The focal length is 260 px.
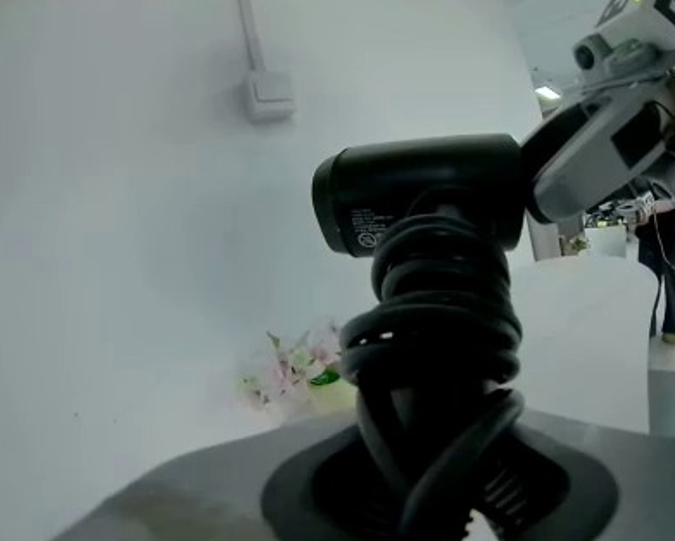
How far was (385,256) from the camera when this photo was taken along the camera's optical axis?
103 millimetres

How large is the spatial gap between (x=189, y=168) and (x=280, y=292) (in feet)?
0.87

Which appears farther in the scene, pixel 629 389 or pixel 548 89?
pixel 548 89

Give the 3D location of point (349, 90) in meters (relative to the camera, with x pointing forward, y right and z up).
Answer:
(0.561, 0.005, 0.430)

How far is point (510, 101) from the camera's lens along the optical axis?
1011mm

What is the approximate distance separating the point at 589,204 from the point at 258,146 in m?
0.52

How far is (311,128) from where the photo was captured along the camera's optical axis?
524 mm

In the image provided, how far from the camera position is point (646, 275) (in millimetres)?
307

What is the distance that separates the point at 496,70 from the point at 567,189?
1.50 meters

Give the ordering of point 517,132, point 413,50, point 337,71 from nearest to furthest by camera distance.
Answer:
1. point 337,71
2. point 413,50
3. point 517,132

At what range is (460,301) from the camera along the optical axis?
82mm

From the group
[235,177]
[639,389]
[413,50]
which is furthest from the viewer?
[413,50]

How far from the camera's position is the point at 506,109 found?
97.7 centimetres

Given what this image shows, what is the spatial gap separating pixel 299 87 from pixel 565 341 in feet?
2.36

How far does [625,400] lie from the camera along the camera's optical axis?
167mm

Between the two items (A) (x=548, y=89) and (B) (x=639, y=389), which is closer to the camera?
(B) (x=639, y=389)

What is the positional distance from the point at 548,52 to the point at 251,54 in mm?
3716

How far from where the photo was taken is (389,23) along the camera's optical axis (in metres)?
0.61

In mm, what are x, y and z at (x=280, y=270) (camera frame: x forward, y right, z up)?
(502, -106, 0)

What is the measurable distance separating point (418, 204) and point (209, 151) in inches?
17.90

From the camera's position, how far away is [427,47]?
0.69 metres

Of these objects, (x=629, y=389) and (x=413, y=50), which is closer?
(x=629, y=389)

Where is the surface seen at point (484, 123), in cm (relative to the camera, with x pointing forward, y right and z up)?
(85.7, 56.6, 61.9)
